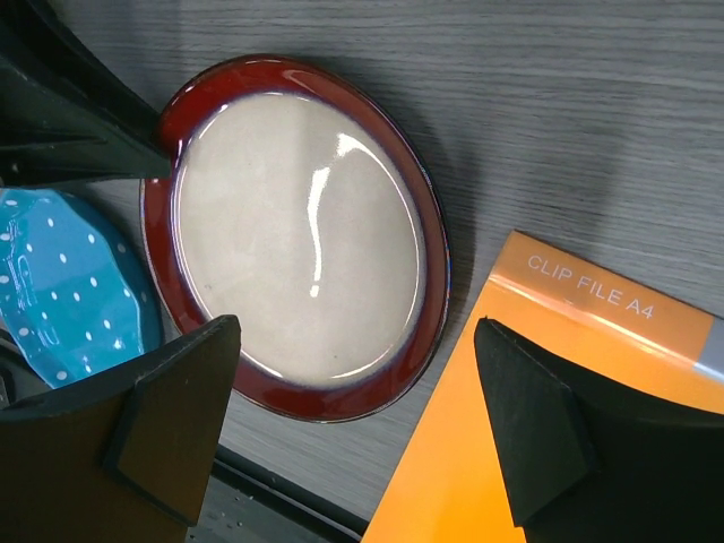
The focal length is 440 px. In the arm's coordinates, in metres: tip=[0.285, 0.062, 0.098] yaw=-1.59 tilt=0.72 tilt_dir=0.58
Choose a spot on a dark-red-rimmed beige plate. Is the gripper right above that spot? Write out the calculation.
Dark-red-rimmed beige plate: at (295, 223)
Where the gripper would land: (424, 270)
Offset right in the picture ~ -0.075 m
Offset up in the picture ~ 0.015 m
Picture right, in the arm's axes = (cos(yaw), sin(yaw)) = (cos(-1.59), sin(-1.59)) = (-0.019, -1.000)
Picture up, in the arm's axes = (-sin(yaw), cos(yaw)) = (1.000, -0.019)
Move = offset right * picture right + offset up * picture up = -0.075 * (-0.019, -1.000) + 0.015 * (1.000, -0.019) = (0.016, 0.075) m
New position = tip + move = (0.285, 0.062) + (0.016, 0.075) = (0.301, 0.137) m
Length of the move = sqrt(0.016**2 + 0.075**2) = 0.077 m
Lined up (within 0.02 m)? 0.077 >= 0.02, so no
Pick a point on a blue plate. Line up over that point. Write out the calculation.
Blue plate: at (79, 310)
Where the gripper would land: (424, 270)
Offset right in the picture ~ -0.298 m
Offset up in the picture ~ -0.080 m
Picture right, in the arm's axes = (cos(yaw), sin(yaw)) = (cos(-1.59), sin(-1.59)) = (-0.019, -1.000)
Picture up, in the arm's axes = (-sin(yaw), cos(yaw)) = (1.000, -0.019)
Move = offset right * picture right + offset up * picture up = -0.298 * (-0.019, -1.000) + (-0.080) * (1.000, -0.019) = (-0.074, 0.300) m
New position = tip + move = (0.285, 0.062) + (-0.074, 0.300) = (0.211, 0.362) m
Length of the move = sqrt((-0.074)**2 + 0.300**2) = 0.309 m
Lined up already (within 0.02 m)? 0.309 >= 0.02, so no
